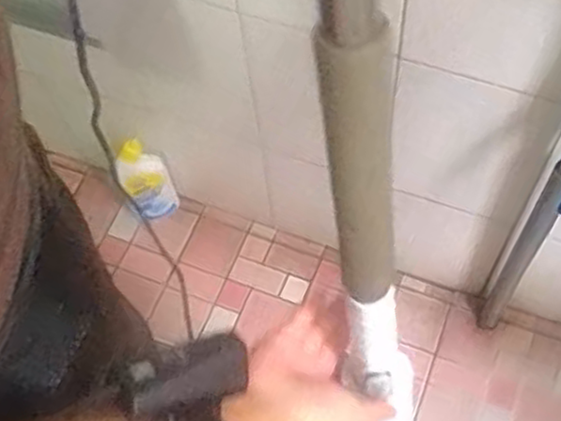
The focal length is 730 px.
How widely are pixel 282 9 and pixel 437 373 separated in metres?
0.781

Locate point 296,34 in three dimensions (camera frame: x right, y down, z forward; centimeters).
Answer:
(2.0, -21.6, 89.6)

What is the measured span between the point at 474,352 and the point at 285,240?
1.406ft

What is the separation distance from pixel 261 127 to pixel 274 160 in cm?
9.2

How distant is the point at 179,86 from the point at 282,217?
1.225 feet

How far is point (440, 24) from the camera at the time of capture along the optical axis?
770 millimetres

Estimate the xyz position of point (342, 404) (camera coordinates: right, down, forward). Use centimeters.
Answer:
(4.0, 12.4, 46.6)

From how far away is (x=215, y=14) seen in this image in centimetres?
93.9

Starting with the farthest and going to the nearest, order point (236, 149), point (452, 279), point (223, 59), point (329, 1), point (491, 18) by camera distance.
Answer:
point (452, 279), point (236, 149), point (223, 59), point (491, 18), point (329, 1)

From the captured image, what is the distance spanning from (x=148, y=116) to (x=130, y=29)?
0.239 metres

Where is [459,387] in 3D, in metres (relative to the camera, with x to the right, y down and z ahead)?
(0.329, 0.327, 1.336)

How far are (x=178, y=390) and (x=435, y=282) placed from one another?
1091mm

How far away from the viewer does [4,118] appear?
30.9 centimetres

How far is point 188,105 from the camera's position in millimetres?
1193

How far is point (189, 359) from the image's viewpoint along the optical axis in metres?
0.383

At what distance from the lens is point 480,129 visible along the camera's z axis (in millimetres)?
942

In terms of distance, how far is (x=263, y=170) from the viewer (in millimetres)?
1270

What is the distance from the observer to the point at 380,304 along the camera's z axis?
1.490ft

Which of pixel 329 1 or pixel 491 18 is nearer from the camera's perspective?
pixel 329 1

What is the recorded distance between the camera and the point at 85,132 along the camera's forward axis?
1.272m

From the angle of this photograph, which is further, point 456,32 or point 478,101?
point 478,101

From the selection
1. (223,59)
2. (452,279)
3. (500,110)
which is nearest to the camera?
(500,110)

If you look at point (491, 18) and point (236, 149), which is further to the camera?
point (236, 149)
